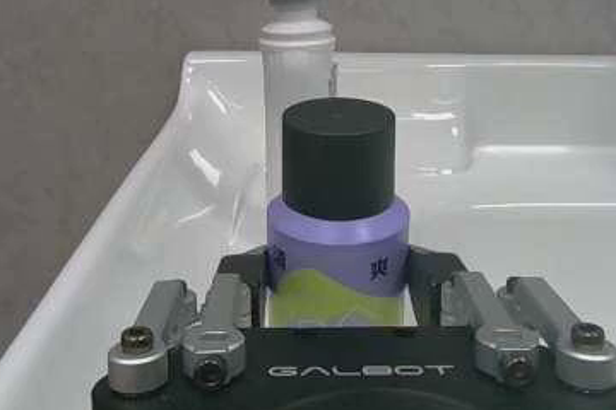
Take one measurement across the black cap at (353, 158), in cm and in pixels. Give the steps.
True size ~ 3.2 cm
Endpoints: (283, 158), (394, 158)
Apparent size = 394 - 283 = 111 px
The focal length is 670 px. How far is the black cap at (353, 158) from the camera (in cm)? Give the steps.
Depth = focal length * true size / apparent size = 670 * 3.2 / 111 = 19.3 cm
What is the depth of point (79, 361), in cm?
22.6
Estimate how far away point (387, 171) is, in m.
0.193
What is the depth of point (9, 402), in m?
0.195
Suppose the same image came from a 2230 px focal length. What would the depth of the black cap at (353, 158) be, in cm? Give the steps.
Depth = focal length * true size / apparent size = 2230 * 3.2 / 111 = 64.3 cm
